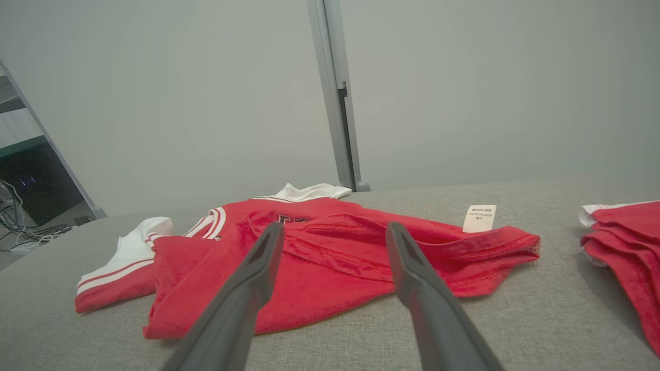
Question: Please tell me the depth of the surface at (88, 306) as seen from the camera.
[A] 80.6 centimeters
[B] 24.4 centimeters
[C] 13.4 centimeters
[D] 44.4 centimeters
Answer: [B]

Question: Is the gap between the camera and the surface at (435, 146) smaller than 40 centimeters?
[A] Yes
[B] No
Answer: [B]

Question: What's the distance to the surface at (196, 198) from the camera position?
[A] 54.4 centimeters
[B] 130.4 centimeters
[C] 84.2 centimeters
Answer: [C]

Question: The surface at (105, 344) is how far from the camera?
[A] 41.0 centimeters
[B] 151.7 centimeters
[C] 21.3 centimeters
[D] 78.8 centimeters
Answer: [C]

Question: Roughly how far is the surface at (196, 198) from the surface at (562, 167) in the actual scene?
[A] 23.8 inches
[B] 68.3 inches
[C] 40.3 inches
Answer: [C]

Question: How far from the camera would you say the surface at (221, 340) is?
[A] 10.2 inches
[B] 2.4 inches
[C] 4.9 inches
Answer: [B]

